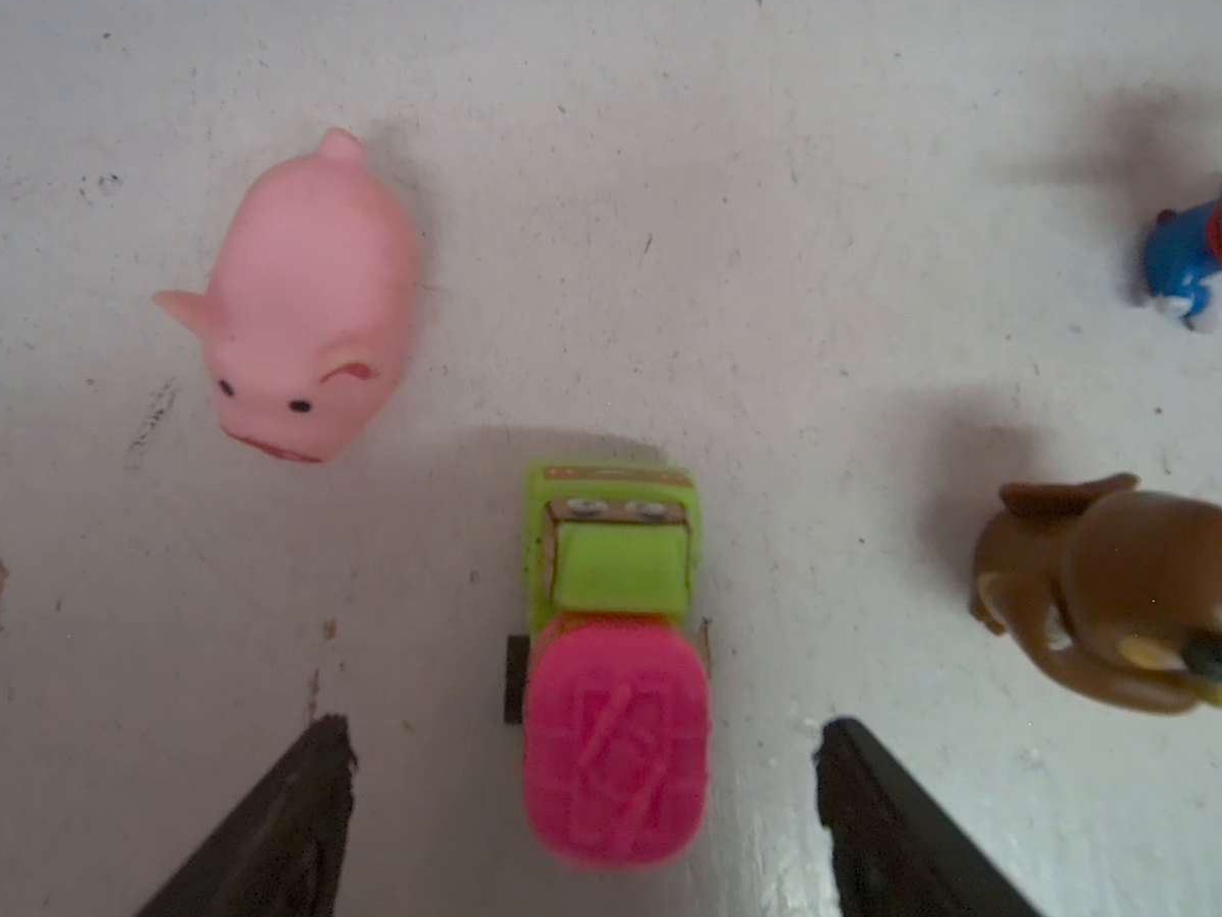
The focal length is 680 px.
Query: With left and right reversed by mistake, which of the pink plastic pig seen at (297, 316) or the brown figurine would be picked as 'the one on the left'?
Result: The brown figurine.
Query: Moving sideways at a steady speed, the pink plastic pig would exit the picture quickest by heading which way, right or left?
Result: Left.
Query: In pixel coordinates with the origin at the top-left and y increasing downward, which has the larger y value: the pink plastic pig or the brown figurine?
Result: The brown figurine.
